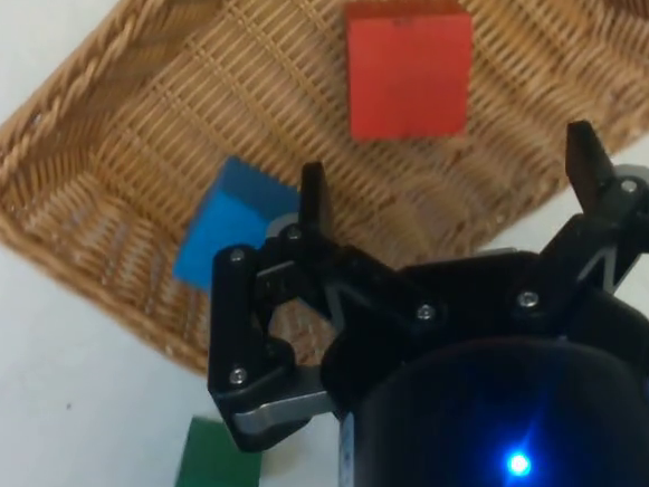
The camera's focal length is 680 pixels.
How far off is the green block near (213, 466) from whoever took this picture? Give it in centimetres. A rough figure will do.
42 centimetres
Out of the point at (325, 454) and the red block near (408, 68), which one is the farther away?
the point at (325, 454)
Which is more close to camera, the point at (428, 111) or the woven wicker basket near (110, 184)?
the point at (428, 111)
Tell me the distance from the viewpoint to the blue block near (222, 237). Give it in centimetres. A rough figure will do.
31 centimetres
